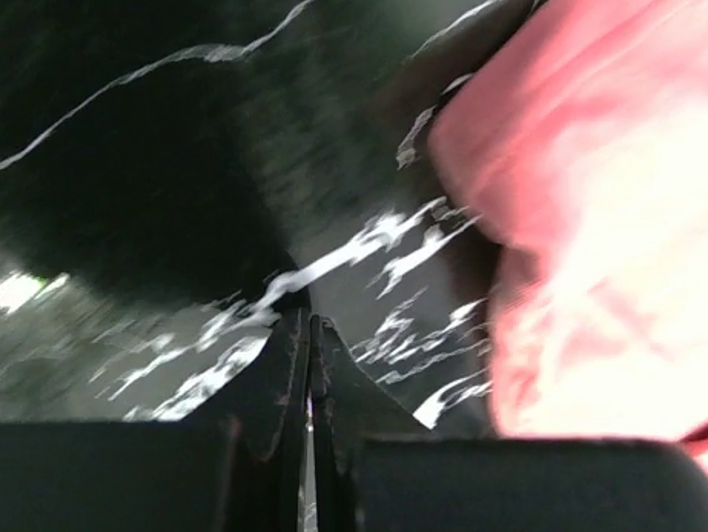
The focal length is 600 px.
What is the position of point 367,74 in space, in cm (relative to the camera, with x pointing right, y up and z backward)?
(0.3, 3.7, -11.4)

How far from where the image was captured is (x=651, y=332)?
0.805 feet

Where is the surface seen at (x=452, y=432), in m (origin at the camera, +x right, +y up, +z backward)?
(0.038, -0.065, -0.237)

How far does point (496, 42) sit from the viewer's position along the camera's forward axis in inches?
4.91

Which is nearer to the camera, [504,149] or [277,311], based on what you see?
[504,149]

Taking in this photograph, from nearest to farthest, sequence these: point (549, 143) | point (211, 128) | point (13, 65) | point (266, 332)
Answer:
1. point (13, 65)
2. point (211, 128)
3. point (549, 143)
4. point (266, 332)

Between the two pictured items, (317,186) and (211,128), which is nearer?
(211,128)

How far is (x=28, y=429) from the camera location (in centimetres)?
3.3

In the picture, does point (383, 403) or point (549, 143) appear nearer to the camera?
point (383, 403)

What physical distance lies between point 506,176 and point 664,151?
0.062 meters

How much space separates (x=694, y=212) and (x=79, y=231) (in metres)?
0.186

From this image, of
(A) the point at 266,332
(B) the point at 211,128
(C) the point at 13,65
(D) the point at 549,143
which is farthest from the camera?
(A) the point at 266,332

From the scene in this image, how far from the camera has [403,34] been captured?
0.112m

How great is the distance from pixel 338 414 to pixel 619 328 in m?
0.177

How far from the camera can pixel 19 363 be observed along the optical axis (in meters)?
0.118

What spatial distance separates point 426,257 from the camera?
159mm

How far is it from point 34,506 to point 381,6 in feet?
0.324

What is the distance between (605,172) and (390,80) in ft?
0.208

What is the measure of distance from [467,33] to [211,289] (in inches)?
2.97

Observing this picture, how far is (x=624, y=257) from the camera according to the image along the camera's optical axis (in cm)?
19.5

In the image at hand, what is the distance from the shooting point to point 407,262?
156 millimetres

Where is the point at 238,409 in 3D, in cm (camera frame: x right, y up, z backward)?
(-1.6, -2.0, -8.4)

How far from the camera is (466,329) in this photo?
0.630ft
